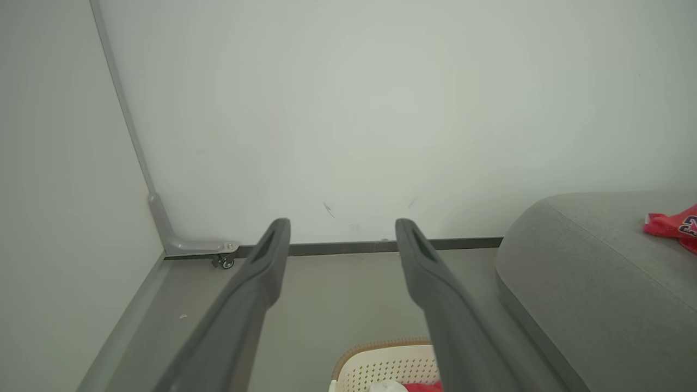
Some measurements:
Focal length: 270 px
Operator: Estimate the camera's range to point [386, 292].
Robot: 77.3 centimeters
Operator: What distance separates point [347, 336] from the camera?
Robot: 65.1 centimeters
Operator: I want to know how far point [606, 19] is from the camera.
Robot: 63.7 centimeters
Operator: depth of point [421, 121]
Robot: 72.7 centimeters
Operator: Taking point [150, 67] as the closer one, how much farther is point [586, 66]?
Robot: 9.8 centimeters
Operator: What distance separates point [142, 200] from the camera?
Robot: 67.6 centimeters
